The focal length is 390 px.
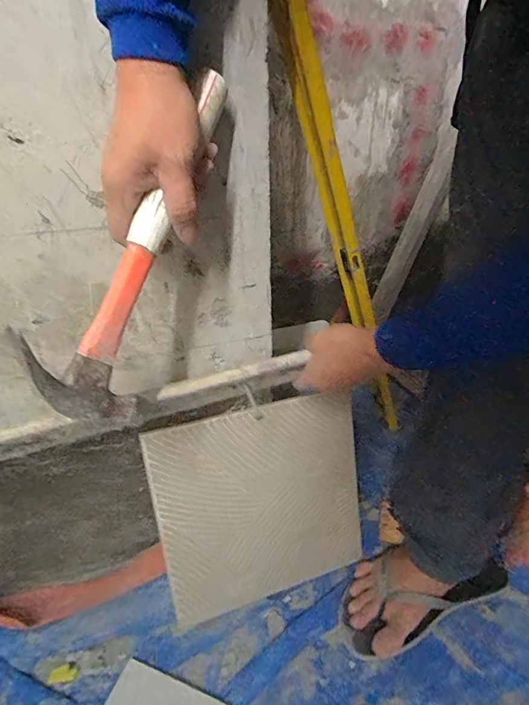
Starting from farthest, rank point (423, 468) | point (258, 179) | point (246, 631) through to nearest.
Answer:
1. point (423, 468)
2. point (246, 631)
3. point (258, 179)

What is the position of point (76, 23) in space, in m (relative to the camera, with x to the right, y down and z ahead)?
(-0.145, -0.254, 0.304)

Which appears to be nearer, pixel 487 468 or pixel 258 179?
pixel 258 179

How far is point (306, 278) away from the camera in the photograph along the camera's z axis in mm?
1034

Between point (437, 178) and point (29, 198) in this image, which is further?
point (437, 178)

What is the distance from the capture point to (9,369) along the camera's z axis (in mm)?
414

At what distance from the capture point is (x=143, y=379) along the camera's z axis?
0.46 meters

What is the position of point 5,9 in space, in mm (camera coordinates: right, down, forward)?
(-189, -250, 287)

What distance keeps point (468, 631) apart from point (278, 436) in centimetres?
38.5

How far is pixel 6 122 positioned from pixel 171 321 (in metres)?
0.22

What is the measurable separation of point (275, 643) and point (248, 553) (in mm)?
123

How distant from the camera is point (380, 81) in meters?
0.84

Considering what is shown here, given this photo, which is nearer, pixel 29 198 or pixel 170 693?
pixel 29 198

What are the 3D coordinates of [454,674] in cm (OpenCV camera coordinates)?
(25.0, 42.4, 51.8)

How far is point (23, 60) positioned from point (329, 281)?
0.81 meters

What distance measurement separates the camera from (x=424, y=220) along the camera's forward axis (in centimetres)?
95.9

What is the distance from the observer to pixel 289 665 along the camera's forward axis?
1.724ft

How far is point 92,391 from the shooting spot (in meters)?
0.30

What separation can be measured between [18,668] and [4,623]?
0.224 ft

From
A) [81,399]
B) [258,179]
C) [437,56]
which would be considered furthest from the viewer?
[437,56]

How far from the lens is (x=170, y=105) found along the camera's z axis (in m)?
0.27

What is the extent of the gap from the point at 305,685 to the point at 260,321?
0.47m

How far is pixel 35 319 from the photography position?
0.40 metres
